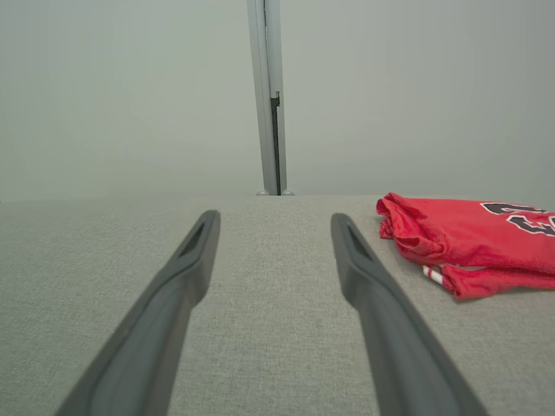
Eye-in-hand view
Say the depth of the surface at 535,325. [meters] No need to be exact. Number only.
0.23
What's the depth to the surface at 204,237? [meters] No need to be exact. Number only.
0.09
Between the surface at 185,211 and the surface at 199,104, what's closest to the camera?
surface at 185,211
